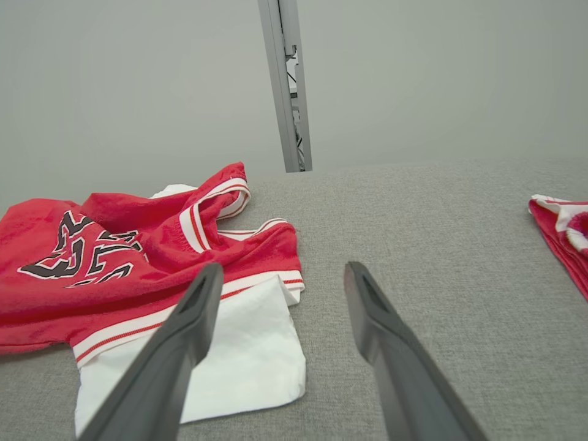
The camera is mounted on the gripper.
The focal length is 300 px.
Guess how far the point at <271, 301> is from the lens. 18.1 centimetres.
The point at <335, 240>: less than 20 centimetres from camera? No.
What's the camera's distance to the point at <484, 184>? 33.3 centimetres.
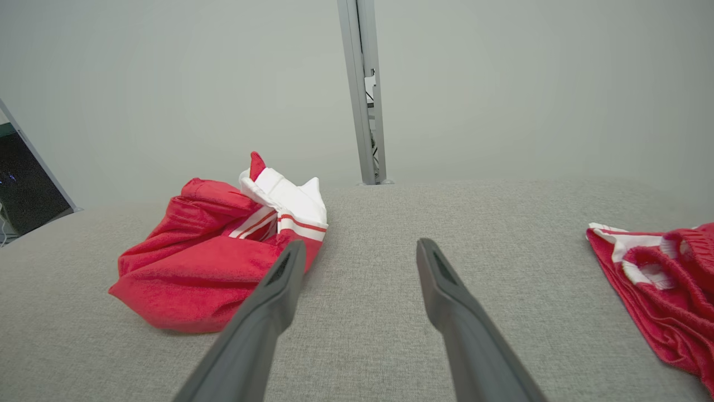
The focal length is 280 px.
Guess how far the point at <160, 56> is from the lens. 61.8 centimetres.
The point at <325, 16>: less than 90 centimetres from camera? Yes.
What's the camera's distance to the point at <254, 77>? 62.5 centimetres.
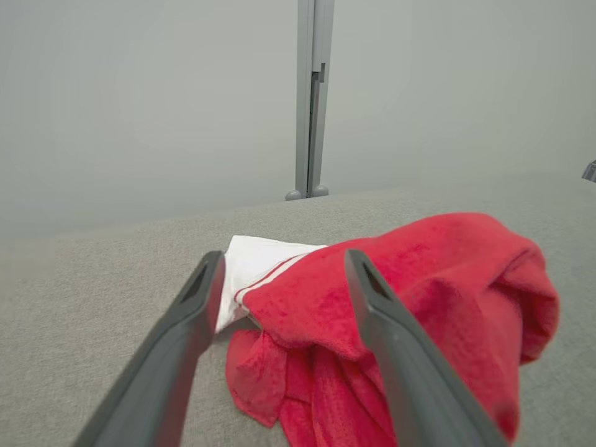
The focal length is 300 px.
Guess how far the point at <89, 321> is from the lens. 22.3 centimetres.
The point at <188, 82>: less than 90 centimetres from camera? Yes.
What's the camera's distance to the point at <467, 248>? 14.8 centimetres.
